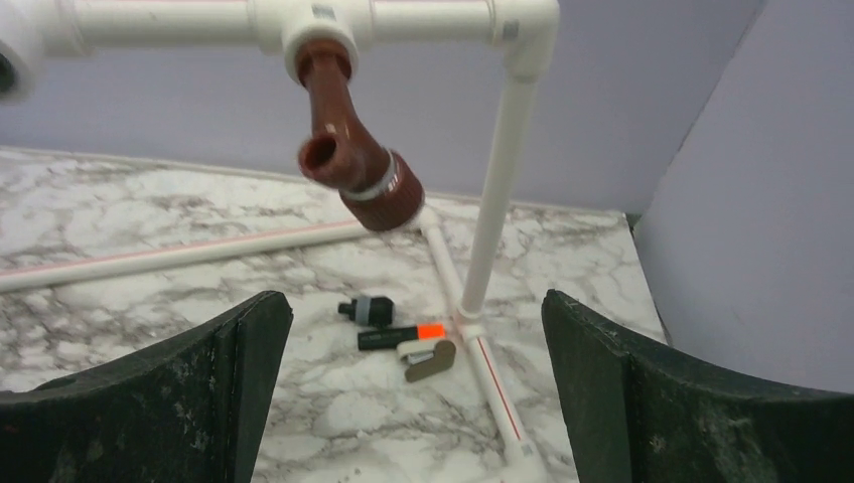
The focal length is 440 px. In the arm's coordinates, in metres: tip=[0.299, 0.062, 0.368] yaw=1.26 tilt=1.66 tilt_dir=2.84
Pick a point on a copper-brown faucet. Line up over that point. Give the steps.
Copper-brown faucet: at (345, 160)
Where the gripper would land: below the picture
Error right in the picture ≈ -0.027 m
Error up in the picture ≈ 0.034 m
Picture right, in the arm's axes = (cos(yaw), sin(yaw)) = (cos(1.26), sin(1.26)) = (0.306, 0.952)
Picture up, in the arm's axes = (-sin(yaw), cos(yaw)) = (-0.952, 0.306)
Move = error right × picture right + error up × picture up = -0.027 × (0.306, 0.952) + 0.034 × (-0.952, 0.306) = (-0.041, -0.015) m
Target = tip + move = (0.299, 0.062) + (-0.041, -0.015) = (0.258, 0.047) m
Length of the move = √((-0.041)² + (-0.015)²) = 0.044 m
Lined up already (within 0.02 m)? 0.044 ≥ 0.02, so no
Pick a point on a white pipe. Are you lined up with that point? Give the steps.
White pipe: at (117, 22)
Where the gripper would land: below the picture
Error right in the picture ≈ -0.151 m
Error up in the picture ≈ 0.133 m
Picture right, in the arm's axes = (cos(yaw), sin(yaw)) = (cos(1.26), sin(1.26)) = (0.306, 0.952)
Picture up, in the arm's axes = (-sin(yaw), cos(yaw)) = (-0.952, 0.306)
Move = error right × picture right + error up × picture up = -0.151 × (0.306, 0.952) + 0.133 × (-0.952, 0.306) = (-0.173, -0.103) m
Target = tip + move = (0.299, 0.062) + (-0.173, -0.103) = (0.126, -0.041) m
Length of the move = √((-0.173)² + (-0.103)²) = 0.201 m
Lined up (within 0.02 m)? 0.201 ≥ 0.02, so no
